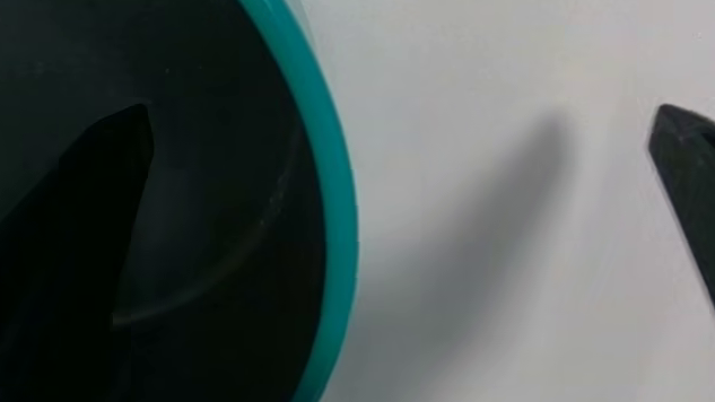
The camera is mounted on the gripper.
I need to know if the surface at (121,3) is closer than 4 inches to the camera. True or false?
false
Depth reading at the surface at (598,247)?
About 7 inches from the camera.
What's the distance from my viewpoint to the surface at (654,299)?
Roughly 7 inches from the viewpoint.
